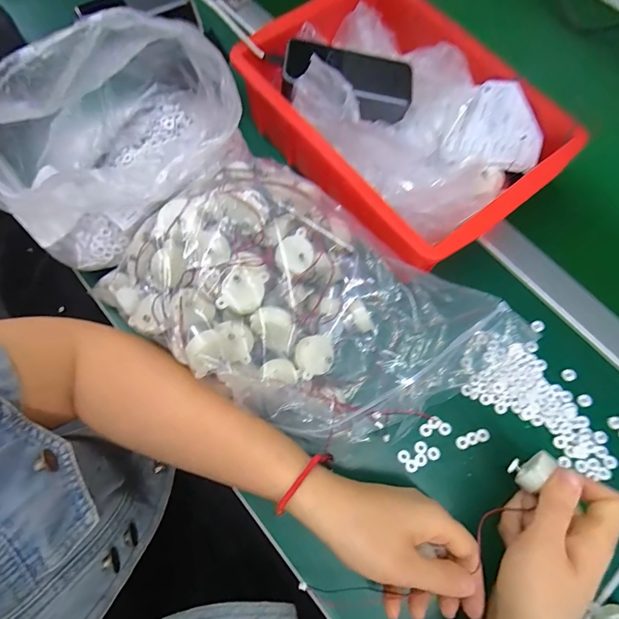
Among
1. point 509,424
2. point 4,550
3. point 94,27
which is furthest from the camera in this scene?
point 509,424

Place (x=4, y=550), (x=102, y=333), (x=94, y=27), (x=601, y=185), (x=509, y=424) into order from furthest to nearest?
1. (x=601, y=185)
2. (x=509, y=424)
3. (x=102, y=333)
4. (x=94, y=27)
5. (x=4, y=550)

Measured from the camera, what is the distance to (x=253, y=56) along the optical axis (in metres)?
0.362

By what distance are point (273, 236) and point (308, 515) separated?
0.206 meters

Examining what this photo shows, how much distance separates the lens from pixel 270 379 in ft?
0.964

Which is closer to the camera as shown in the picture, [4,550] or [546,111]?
[4,550]

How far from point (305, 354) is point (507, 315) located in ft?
0.546

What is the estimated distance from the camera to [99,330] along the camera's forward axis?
0.304 metres

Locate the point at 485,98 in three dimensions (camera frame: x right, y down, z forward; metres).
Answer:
(0.172, -0.206, 0.355)

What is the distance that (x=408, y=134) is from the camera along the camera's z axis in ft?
1.172

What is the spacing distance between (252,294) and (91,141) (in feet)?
0.728

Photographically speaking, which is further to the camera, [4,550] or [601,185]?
[601,185]

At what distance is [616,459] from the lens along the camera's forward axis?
1.077 feet

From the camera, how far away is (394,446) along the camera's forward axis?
1.079 ft

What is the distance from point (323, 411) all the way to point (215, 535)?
0.478 meters

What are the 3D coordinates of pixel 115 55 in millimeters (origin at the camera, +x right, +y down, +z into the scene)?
(-144, -189, 270)

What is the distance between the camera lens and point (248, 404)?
295 millimetres

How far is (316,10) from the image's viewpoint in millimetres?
370

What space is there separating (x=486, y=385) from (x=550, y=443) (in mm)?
75

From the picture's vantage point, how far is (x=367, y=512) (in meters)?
0.246

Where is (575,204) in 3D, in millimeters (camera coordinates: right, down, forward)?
(450, -177, 616)

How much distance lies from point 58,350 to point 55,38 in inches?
8.18

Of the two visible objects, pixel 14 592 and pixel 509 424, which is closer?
pixel 14 592
